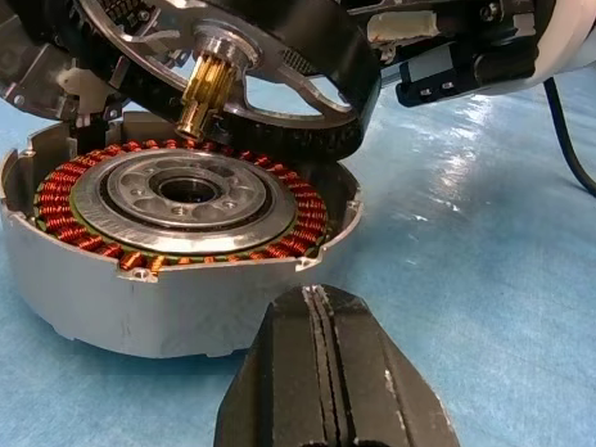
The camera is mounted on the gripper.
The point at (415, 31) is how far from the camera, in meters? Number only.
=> 0.128
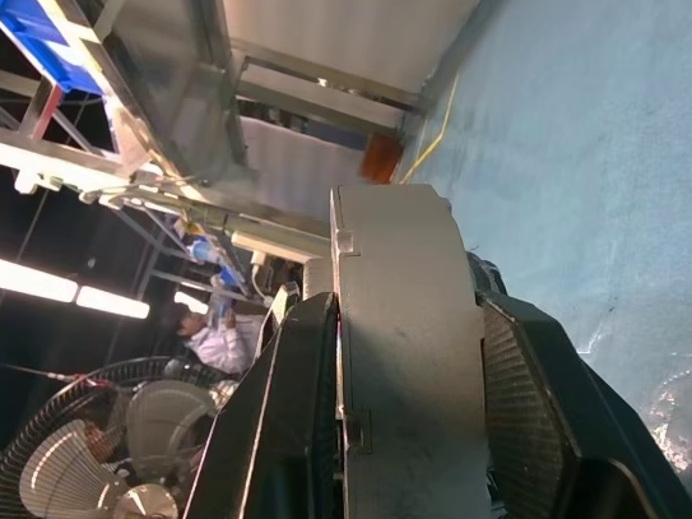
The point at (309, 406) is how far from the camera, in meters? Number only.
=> 0.066
